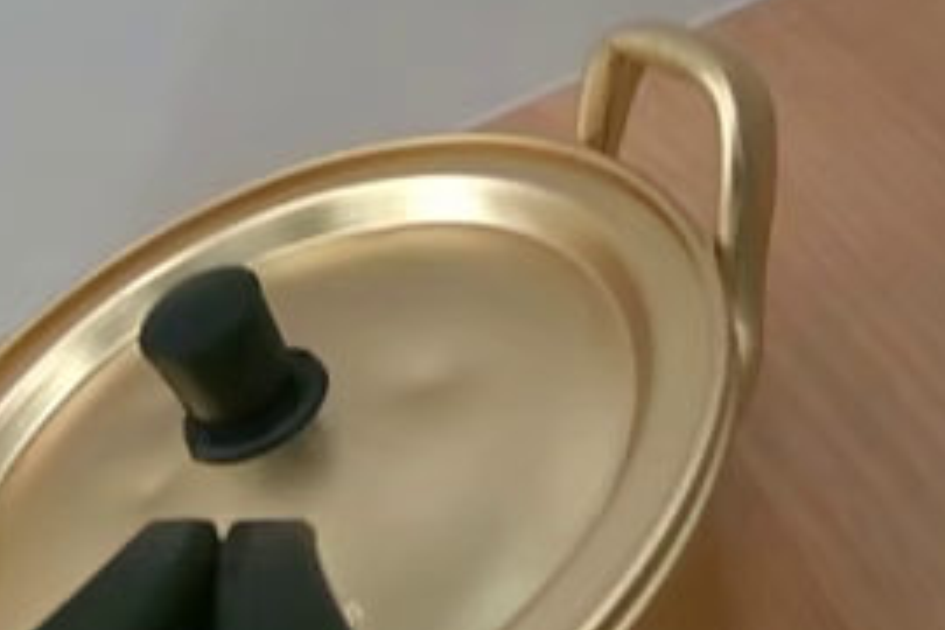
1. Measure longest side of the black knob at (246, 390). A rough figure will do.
3 centimetres.
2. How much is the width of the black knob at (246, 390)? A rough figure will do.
2 centimetres.
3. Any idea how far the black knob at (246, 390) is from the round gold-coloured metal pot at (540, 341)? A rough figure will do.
5 centimetres.
